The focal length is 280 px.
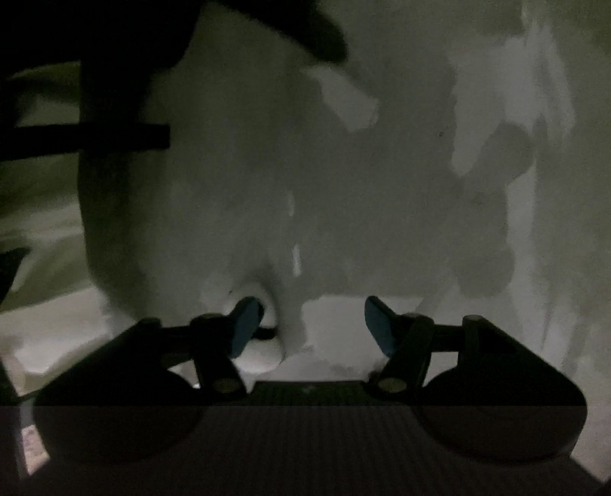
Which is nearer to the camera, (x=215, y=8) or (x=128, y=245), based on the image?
(x=215, y=8)

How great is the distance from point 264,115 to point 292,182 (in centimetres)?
8.2

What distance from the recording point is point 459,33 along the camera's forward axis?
6.18 inches

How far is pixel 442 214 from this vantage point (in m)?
0.19

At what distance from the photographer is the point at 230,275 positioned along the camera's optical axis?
31.3cm

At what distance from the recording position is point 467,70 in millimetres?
162

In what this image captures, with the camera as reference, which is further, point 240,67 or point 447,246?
point 240,67

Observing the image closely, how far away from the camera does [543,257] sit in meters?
0.15

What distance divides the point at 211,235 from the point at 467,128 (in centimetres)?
28.8

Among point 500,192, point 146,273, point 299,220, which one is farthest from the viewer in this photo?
point 146,273

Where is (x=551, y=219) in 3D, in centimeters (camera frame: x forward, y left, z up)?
(14.5, -16.4, 1.7)

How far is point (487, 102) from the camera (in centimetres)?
15.9

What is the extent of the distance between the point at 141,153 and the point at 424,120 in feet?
1.50

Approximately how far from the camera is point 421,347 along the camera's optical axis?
7.5cm

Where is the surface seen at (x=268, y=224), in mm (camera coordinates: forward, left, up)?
(275, 43, 18)

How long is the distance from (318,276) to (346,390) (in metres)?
0.19

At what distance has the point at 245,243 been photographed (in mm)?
294

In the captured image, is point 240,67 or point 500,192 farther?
point 240,67

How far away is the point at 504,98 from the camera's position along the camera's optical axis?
0.15 m

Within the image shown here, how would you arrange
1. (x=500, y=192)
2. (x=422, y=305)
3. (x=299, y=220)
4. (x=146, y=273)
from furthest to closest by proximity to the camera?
(x=146, y=273)
(x=299, y=220)
(x=422, y=305)
(x=500, y=192)

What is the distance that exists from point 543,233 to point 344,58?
214 mm

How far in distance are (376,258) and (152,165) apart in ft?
1.27

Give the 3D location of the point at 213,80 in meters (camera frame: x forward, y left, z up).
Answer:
(0.306, 0.128, 0.209)
